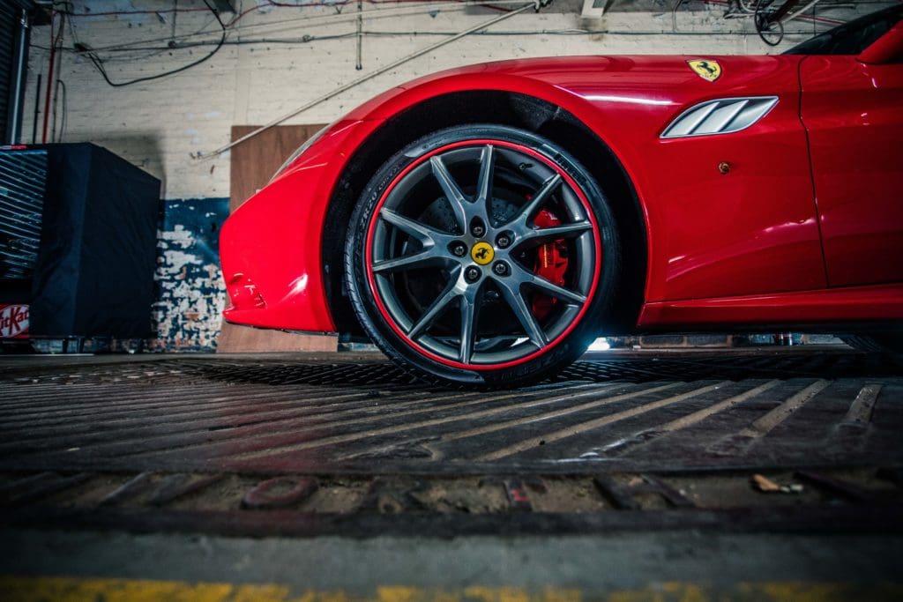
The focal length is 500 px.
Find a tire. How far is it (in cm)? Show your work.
Pixel: (483, 257)
Opposite edges: (345, 257), (618, 257)
Size in pixels = 618 - 345 = 273 px
True size ~ 64.6 cm
Depth = focal length * true size / size in pixels = 500 * 64.6 / 273 = 118.3 cm
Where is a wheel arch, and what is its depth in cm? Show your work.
Pixel: (489, 114)
Opposite edges: (338, 179), (636, 192)
Size in pixels = sqrt((636 - 338)**2 + (192 - 179)**2) = 298 px
True size ~ 73.2 cm
Depth = focal length * true size / size in pixels = 500 * 73.2 / 298 = 122.8 cm
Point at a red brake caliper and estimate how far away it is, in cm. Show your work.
Pixel: (549, 264)
Opposite edges: (544, 316), (551, 212)
Size in pixels = sqrt((551 - 544)**2 + (316 - 212)**2) = 104 px
True size ~ 26.3 cm
Depth = focal length * true size / size in pixels = 500 * 26.3 / 104 = 126.4 cm
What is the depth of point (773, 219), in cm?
111.0
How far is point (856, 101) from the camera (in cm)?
111.8
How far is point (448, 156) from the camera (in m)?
1.20
